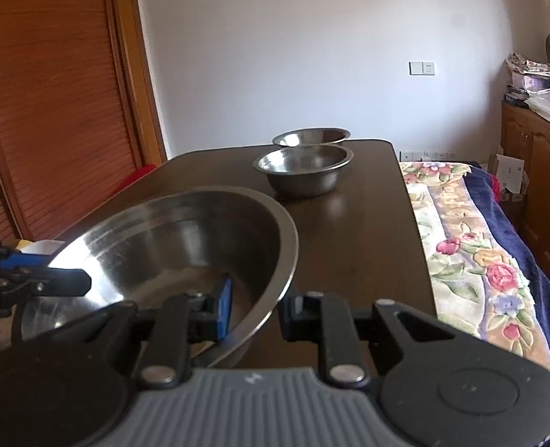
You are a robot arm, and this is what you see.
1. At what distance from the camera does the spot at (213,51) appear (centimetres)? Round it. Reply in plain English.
About 183 centimeters.
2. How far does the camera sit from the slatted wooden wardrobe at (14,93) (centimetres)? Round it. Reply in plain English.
Somewhere near 68 centimeters.
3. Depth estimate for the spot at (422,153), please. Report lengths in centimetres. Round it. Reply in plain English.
That's 181 centimeters.
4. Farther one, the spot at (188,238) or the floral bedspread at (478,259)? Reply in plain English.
The floral bedspread at (478,259).
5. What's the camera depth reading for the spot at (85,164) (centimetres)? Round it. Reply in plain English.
Its depth is about 100 centimeters.
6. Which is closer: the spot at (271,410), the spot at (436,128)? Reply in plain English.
That's the spot at (271,410).
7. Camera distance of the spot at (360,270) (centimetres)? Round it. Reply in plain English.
I'd estimate 26 centimeters.
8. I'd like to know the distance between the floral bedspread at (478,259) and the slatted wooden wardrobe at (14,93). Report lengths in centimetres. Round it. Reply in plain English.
My estimate is 138 centimeters.
